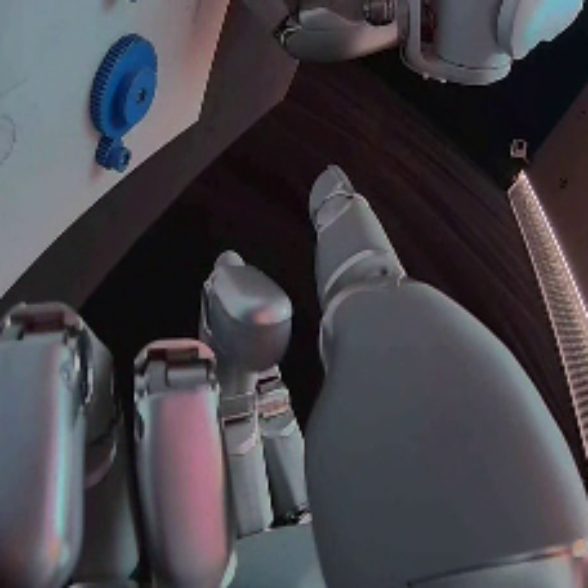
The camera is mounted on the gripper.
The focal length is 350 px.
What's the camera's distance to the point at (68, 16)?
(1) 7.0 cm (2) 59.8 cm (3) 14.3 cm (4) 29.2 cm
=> 3
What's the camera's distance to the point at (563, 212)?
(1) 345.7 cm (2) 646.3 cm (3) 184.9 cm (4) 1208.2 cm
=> 3
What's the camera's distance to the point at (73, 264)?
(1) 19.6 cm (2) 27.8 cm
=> 2
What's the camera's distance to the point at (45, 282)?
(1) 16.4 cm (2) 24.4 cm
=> 2
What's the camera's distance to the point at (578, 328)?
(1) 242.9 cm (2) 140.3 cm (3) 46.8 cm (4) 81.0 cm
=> 2
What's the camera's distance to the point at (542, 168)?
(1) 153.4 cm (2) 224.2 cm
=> 2
